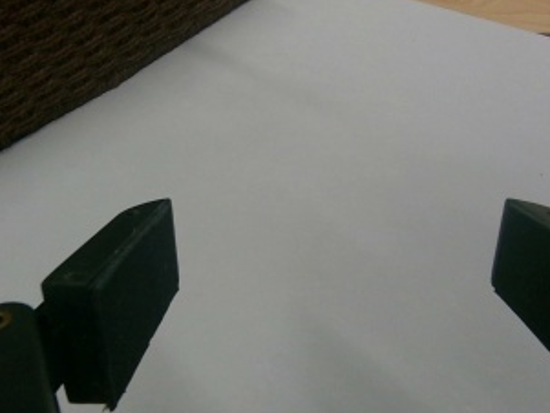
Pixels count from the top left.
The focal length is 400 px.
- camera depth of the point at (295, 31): 35.9 cm
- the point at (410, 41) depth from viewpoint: 32.1 cm
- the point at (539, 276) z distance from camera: 8.1 cm
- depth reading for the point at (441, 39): 31.4 cm
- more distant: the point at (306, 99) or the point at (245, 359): the point at (306, 99)
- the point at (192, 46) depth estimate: 37.7 cm
